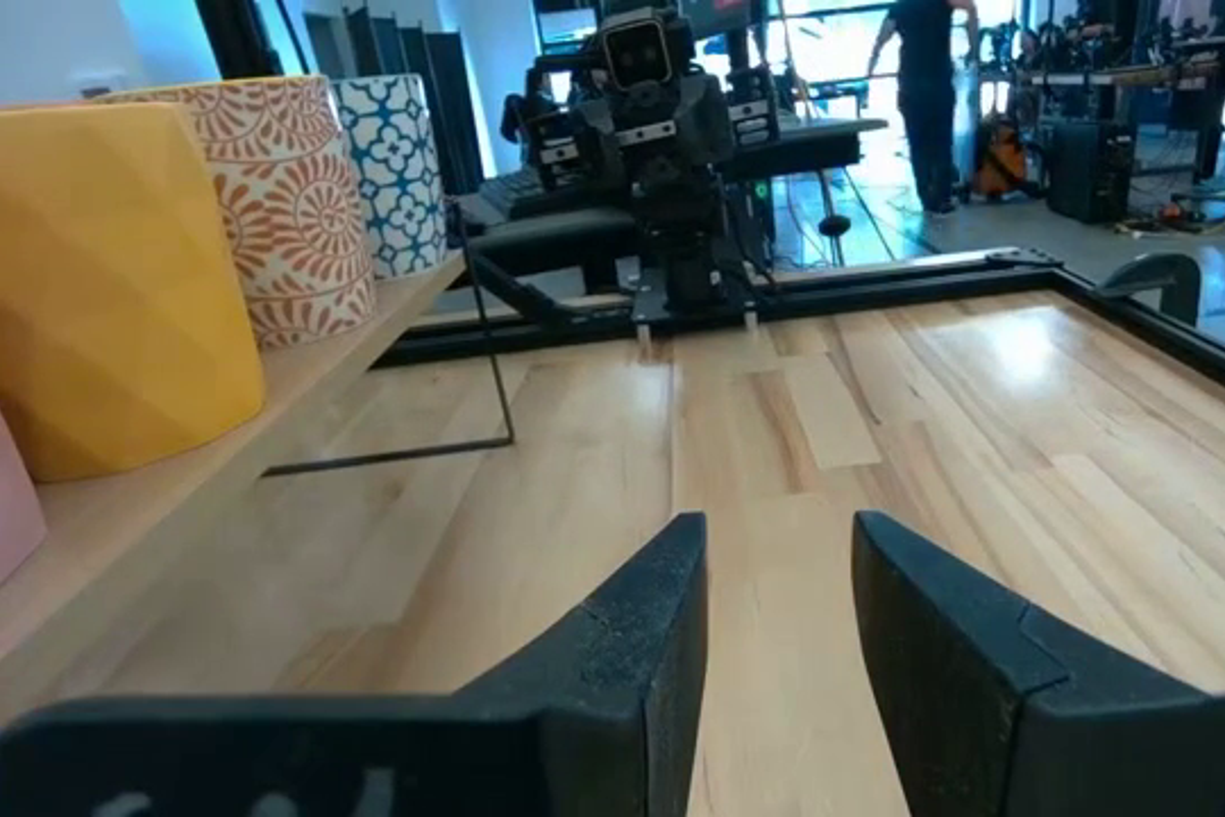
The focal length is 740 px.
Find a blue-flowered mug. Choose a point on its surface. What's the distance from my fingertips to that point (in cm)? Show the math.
Where the fingertips would meet: at (789, 538), depth ≈ 10.9 cm
Blue-flowered mug: at (384, 100), depth ≈ 38.4 cm
Forward = object depth − fingertip depth = 38.4 − 10.9 = 27.5 cm
Right of the fingertips ≈ -18.6 cm
Down from the fingertips ≈ -18.2 cm
Total distance = √(forward² + right² + down²) = √(27.5² + (-18.6)² + (-18.2)²) = 37.9 cm
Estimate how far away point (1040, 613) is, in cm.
7.3
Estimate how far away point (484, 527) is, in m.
0.447
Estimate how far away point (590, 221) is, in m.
1.055
